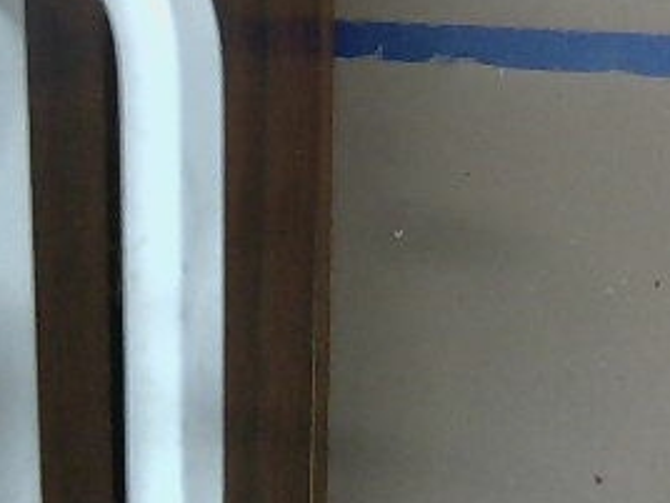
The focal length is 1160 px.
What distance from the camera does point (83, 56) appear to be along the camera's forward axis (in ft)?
0.538

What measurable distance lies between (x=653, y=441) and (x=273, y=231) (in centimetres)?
10.7

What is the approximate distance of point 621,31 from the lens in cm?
26.6

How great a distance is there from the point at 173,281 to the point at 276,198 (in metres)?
0.130

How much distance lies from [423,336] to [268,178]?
0.070 meters

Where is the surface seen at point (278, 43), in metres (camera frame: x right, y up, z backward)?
(-0.012, 0.045, -0.251)

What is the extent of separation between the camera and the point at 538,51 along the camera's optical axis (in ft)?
0.896

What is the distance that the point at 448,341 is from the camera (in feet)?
0.972

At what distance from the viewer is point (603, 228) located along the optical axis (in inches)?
10.93

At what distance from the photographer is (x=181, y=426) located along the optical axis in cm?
13.3

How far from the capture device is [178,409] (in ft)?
0.435

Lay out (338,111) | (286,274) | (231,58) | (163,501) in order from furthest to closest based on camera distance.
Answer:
(338,111)
(286,274)
(231,58)
(163,501)

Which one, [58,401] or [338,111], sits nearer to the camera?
[58,401]

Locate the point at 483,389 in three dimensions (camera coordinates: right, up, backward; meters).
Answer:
(0.037, -0.034, -0.296)

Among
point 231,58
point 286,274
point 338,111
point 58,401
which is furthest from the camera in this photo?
point 338,111

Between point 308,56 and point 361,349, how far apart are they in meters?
0.080

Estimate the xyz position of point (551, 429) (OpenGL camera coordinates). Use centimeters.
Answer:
(5.4, -4.4, -29.3)

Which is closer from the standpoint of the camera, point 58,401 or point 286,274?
point 58,401

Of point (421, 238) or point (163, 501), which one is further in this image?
point (421, 238)

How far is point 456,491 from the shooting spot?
305 mm

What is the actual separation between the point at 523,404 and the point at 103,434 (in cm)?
14.1

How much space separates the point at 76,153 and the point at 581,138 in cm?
14.6

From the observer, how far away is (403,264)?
296mm
